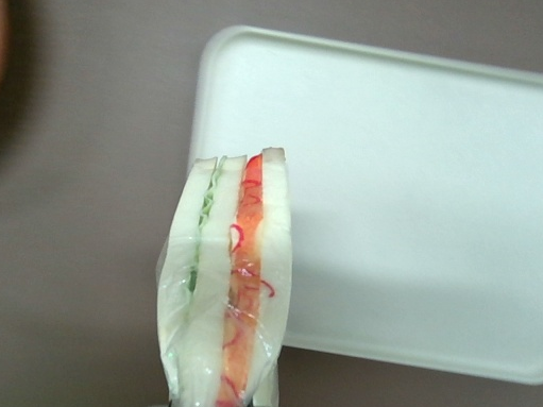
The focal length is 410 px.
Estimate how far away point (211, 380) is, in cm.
12.3
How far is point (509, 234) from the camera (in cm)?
36.6
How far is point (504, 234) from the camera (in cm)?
36.6
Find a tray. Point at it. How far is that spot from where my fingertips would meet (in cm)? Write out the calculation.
Where the fingertips would meet: pixel (218, 388), depth ~ 16.3 cm
Tray: pixel (417, 199), depth ~ 36.1 cm
Ahead = object depth - fingertip depth = 36.1 - 16.3 = 19.8 cm
Right of the fingertips ~ 15.9 cm
Down from the fingertips ~ -10.3 cm
Total distance = sqrt(ahead**2 + right**2 + down**2) = sqrt(19.8**2 + 15.9**2 + (-10.3)**2) = 27.4 cm
